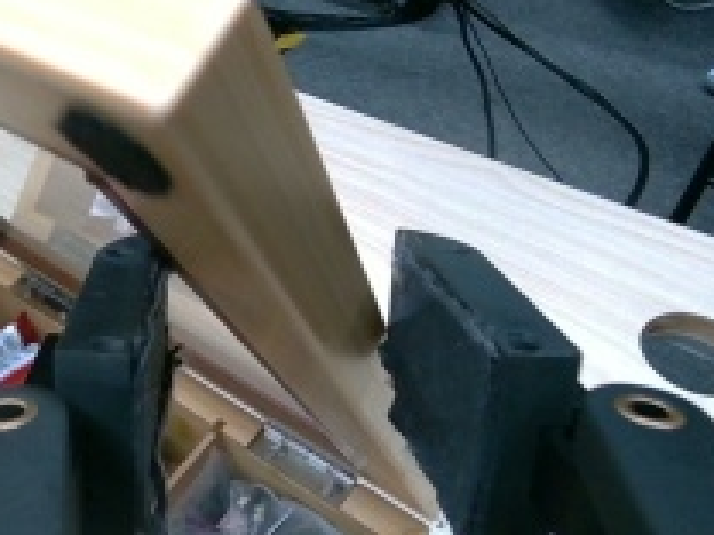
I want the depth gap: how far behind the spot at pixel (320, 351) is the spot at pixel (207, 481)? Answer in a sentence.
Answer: Relative to the spot at pixel (320, 351), the spot at pixel (207, 481) is further back by 179 millimetres.
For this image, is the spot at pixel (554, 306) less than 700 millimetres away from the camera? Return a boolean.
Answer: True
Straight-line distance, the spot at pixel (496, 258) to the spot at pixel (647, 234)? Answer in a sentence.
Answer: A string stretched from the spot at pixel (496, 258) to the spot at pixel (647, 234) would measure 87 millimetres.
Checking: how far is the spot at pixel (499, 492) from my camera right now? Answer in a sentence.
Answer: From where the picture was taken, the spot at pixel (499, 492) is about 81 millimetres away.
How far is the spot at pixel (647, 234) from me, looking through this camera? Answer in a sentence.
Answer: From the lens, the spot at pixel (647, 234) is about 454 millimetres away.
